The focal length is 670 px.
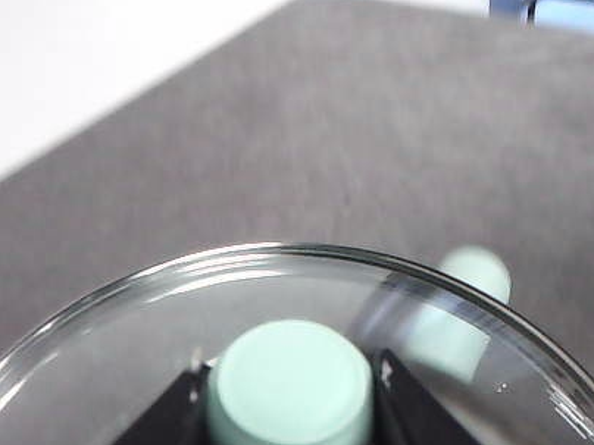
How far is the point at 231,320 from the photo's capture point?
18.4 centimetres

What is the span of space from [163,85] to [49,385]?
583 millimetres

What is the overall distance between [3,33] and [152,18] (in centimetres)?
16.9

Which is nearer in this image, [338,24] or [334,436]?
[334,436]

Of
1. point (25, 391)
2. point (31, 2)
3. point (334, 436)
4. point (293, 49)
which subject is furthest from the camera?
point (293, 49)

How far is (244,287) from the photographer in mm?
189

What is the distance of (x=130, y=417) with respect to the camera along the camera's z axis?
16.7 cm

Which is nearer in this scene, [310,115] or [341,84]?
[310,115]

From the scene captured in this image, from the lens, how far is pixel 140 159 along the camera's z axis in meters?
0.604

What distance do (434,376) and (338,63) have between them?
58.8 cm

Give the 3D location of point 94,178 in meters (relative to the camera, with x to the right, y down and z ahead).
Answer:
(-0.178, -0.039, 0.586)

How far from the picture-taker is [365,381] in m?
0.106

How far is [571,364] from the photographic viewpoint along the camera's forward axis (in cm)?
16.7

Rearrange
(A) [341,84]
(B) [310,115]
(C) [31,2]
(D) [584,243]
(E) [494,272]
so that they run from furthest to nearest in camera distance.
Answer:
(A) [341,84], (B) [310,115], (C) [31,2], (D) [584,243], (E) [494,272]

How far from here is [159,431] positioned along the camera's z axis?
0.092 metres

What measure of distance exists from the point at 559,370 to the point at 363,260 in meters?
0.058

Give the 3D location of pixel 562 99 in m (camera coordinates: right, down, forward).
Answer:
(0.246, -0.115, 0.623)

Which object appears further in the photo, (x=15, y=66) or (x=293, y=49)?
(x=293, y=49)

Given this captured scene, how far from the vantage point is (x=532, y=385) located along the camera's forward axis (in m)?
0.167

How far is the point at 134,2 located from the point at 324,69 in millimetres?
205

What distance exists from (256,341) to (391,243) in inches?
14.94

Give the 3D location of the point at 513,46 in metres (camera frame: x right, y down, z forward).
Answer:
(0.231, -0.188, 0.715)

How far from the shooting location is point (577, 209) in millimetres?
500
